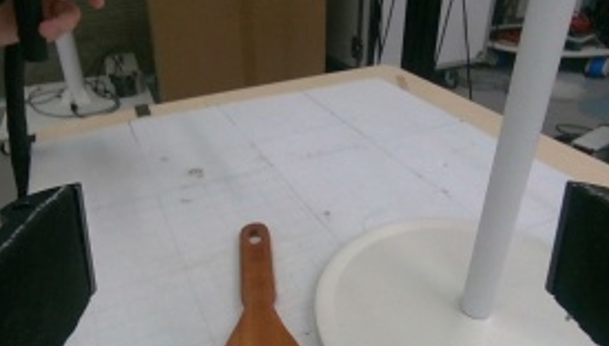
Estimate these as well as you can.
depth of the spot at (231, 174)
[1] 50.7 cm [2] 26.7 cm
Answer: 1
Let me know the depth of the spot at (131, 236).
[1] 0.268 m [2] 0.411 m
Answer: 2
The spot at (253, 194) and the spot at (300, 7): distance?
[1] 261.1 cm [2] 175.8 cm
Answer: 2
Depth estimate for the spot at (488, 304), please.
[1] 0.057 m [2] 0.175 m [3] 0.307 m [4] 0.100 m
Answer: 3
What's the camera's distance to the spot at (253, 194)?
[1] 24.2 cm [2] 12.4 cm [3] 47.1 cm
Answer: 3
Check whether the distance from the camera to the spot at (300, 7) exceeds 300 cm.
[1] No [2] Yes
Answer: 1
